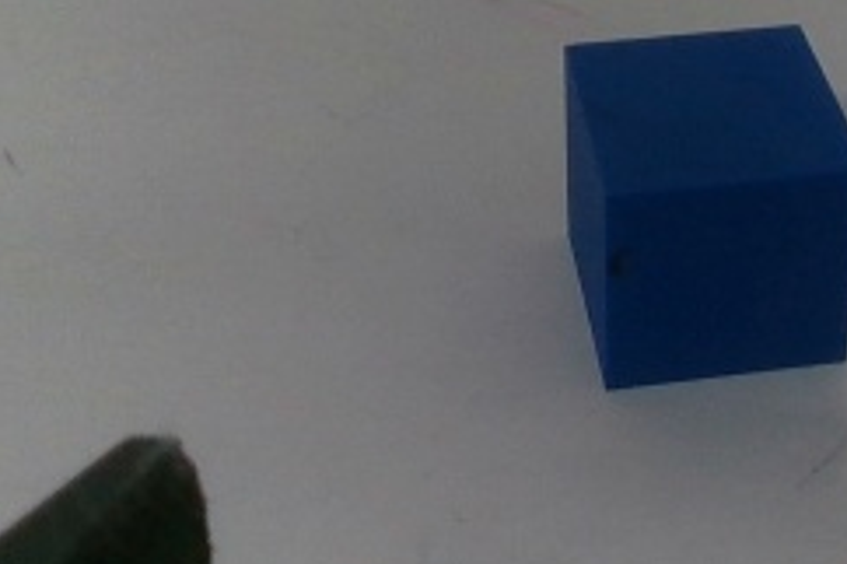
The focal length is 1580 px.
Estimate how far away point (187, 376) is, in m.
0.315
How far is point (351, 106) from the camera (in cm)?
39.3
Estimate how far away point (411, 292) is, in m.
0.337
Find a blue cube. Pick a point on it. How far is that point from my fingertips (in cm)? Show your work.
Where the fingertips would meet: at (687, 558), depth ~ 11.9 cm
Blue cube: at (708, 204), depth ~ 28.7 cm
Ahead = object depth - fingertip depth = 28.7 - 11.9 = 16.8 cm
Right of the fingertips ~ 1.4 cm
Down from the fingertips ~ -1.9 cm
Total distance = sqrt(ahead**2 + right**2 + down**2) = sqrt(16.8**2 + 1.4**2 + (-1.9)**2) = 17.0 cm
